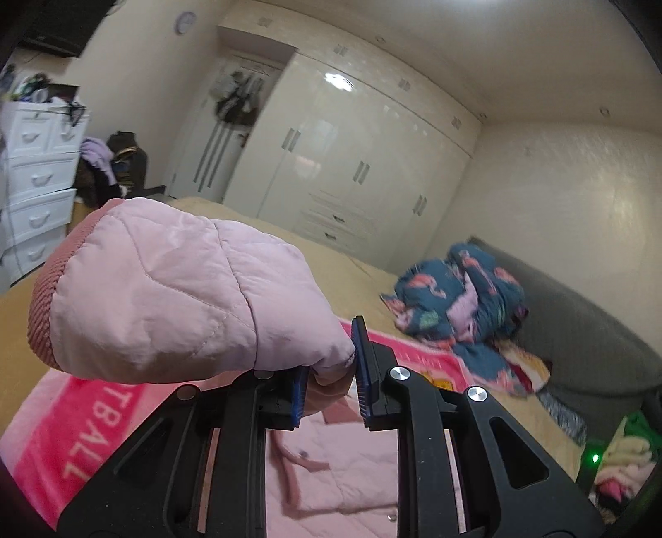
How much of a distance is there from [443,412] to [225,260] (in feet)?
0.303

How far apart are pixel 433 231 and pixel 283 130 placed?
2092 mm

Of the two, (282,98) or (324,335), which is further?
(282,98)

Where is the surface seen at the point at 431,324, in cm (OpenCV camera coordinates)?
(41.9, 25.2, 98.0)

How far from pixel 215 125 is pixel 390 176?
7.224 ft

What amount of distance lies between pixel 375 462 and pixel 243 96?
11.060 feet

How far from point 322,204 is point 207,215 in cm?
157.2

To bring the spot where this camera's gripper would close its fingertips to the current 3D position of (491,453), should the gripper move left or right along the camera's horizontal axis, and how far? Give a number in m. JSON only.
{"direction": "right", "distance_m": 0.039}

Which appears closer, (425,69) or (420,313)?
(420,313)

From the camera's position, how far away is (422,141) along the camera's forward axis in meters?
2.524

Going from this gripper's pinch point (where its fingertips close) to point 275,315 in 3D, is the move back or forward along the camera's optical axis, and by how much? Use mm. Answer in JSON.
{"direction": "back", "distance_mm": 51}

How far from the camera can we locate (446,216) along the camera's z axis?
9.502ft

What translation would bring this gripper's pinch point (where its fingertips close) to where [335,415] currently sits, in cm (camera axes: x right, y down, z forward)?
(0.9, 23.8, 26.9)

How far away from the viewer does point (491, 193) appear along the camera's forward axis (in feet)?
7.477

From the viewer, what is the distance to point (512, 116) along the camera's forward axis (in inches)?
79.38

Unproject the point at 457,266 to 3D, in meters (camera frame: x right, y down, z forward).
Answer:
(0.771, 0.020, 1.413)

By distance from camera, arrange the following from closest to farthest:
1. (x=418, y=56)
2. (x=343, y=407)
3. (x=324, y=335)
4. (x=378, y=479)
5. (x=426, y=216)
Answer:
(x=324, y=335)
(x=378, y=479)
(x=343, y=407)
(x=418, y=56)
(x=426, y=216)

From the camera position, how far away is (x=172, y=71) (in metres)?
1.555

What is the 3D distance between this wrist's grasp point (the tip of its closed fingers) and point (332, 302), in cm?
86.0

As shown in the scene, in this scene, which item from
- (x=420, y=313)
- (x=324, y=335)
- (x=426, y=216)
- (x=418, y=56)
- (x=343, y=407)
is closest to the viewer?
(x=324, y=335)

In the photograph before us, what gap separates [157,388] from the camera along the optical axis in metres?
0.296

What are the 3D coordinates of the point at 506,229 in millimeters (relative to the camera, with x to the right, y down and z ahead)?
(1665, -321, 1984)

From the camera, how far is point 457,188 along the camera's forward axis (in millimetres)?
2809

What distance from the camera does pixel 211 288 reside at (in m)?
0.078

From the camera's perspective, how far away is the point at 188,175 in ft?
9.001

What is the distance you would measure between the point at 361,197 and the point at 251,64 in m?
2.223

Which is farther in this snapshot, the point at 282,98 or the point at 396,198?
the point at 396,198
